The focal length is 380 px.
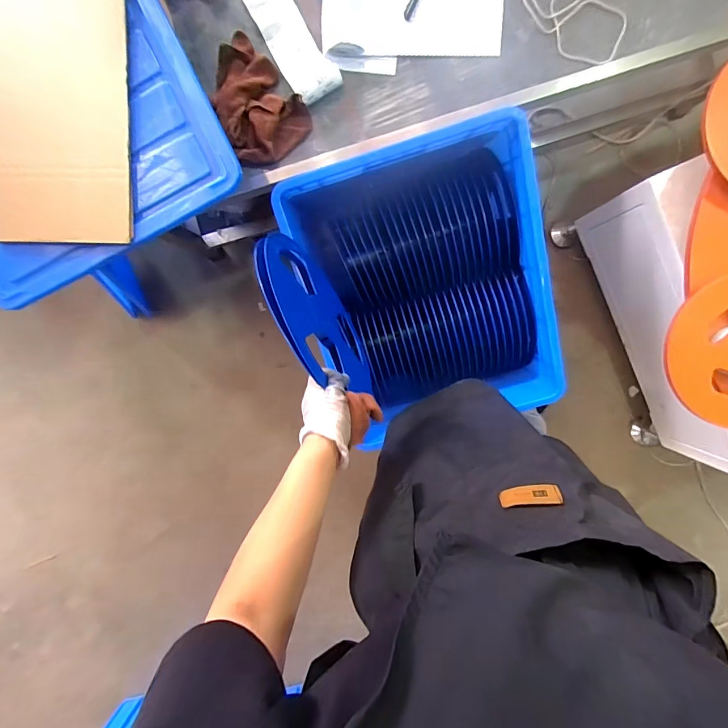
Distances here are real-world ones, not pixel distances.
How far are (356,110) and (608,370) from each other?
3.408 ft

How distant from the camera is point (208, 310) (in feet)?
4.217

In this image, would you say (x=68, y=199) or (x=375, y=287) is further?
(x=375, y=287)

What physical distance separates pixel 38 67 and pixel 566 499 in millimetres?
972

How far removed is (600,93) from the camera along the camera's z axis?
106.9 centimetres

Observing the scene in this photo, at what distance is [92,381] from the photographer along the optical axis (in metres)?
1.243

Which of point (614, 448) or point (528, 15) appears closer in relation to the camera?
point (528, 15)

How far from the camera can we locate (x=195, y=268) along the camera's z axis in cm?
121.9

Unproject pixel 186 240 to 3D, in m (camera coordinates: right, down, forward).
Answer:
(-0.516, -0.361, 1.109)

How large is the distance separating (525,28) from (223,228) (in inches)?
33.46

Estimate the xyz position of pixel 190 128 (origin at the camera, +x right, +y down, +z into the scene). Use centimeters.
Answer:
(-28.1, -38.1, 61.6)

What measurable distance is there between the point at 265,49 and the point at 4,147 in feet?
1.624

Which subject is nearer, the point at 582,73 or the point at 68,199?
the point at 68,199

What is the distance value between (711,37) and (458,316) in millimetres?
653

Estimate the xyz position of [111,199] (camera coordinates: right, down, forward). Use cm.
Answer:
(-41.3, -26.8, 62.2)

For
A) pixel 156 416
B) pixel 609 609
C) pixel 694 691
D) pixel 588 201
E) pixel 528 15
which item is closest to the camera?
pixel 694 691

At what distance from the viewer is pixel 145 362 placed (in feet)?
4.219

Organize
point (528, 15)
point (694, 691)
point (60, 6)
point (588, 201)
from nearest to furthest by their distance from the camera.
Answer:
point (694, 691), point (60, 6), point (528, 15), point (588, 201)

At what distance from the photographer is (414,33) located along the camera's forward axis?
2.371ft

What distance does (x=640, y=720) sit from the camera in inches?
6.96

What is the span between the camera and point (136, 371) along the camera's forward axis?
1287mm

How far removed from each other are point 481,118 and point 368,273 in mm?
343

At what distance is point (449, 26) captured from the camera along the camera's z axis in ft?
2.364
